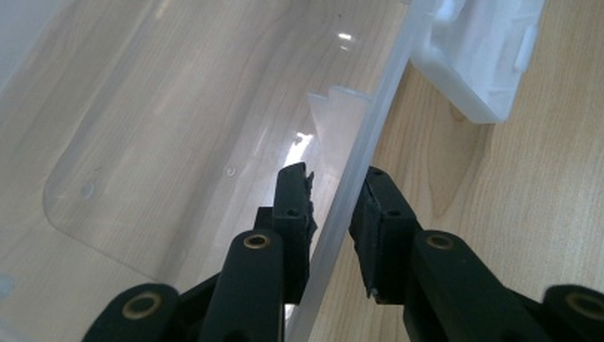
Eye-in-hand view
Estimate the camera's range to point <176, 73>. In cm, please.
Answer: 20.9 centimeters
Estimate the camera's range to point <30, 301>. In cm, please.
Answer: 18.1 centimeters
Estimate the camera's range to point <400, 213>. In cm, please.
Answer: 7.8 centimeters
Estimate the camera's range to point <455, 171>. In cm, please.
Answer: 17.5 centimeters
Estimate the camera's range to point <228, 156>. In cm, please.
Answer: 19.1 centimeters
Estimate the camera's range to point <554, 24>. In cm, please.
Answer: 19.0 centimeters
